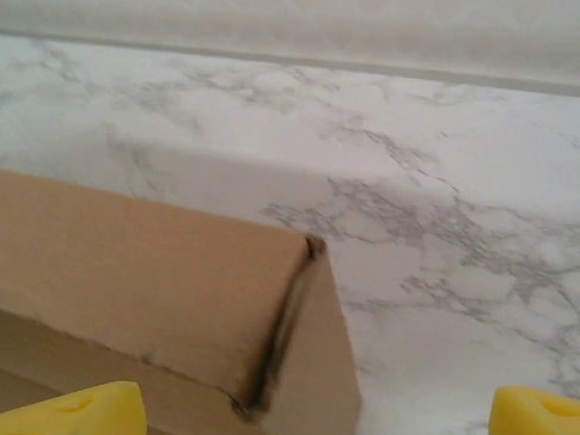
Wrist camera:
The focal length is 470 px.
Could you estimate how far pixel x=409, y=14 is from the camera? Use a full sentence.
The camera's distance to pixel x=409, y=14 comes out to 398 mm.
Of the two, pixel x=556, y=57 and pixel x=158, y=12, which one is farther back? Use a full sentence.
In this photo, of pixel x=556, y=57 and pixel x=158, y=12, the more distant one is pixel x=158, y=12.
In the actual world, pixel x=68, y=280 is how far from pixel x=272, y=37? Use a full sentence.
distance from pixel x=68, y=280 to pixel x=272, y=37 is roughly 395 mm
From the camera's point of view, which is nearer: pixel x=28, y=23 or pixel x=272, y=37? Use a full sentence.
Comparing pixel x=28, y=23 and pixel x=272, y=37, the smaller distance from the camera belongs to pixel x=272, y=37.
